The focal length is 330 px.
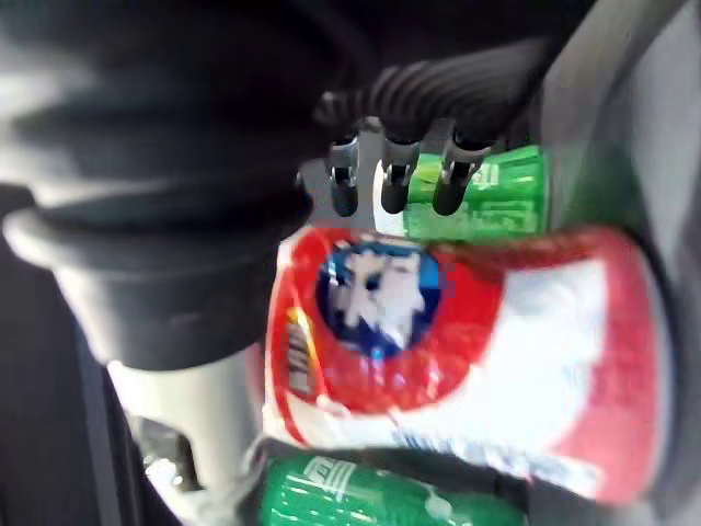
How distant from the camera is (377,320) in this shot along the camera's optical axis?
0.084 m

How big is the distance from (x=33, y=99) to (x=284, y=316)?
0.216 ft

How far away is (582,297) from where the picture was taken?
68 millimetres

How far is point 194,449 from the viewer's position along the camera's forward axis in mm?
68

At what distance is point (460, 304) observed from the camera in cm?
7.8

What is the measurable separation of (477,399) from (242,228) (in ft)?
0.208

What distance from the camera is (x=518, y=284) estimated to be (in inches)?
2.98

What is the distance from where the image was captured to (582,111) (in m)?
0.106

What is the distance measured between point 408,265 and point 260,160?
48 mm

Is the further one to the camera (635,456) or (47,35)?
(635,456)

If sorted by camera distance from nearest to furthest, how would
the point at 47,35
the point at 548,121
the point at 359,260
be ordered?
the point at 47,35
the point at 359,260
the point at 548,121

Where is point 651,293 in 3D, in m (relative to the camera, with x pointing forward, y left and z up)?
(0.063, -0.059, -0.003)

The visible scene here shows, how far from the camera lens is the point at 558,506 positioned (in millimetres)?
120

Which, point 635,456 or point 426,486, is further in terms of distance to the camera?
point 426,486

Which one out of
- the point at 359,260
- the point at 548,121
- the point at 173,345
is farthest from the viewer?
the point at 548,121

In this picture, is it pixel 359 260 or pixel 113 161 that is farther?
pixel 359 260

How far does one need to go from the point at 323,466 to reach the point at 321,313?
13.6cm

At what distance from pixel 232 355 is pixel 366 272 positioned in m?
0.039

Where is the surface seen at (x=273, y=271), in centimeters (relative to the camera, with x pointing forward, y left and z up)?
(6.6, 1.4, 0.1)

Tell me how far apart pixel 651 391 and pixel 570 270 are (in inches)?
1.04

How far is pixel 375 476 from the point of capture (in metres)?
0.176

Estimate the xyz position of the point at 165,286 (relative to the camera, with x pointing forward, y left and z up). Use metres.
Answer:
(0.052, 0.028, -0.002)

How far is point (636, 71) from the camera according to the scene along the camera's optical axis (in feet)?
0.235
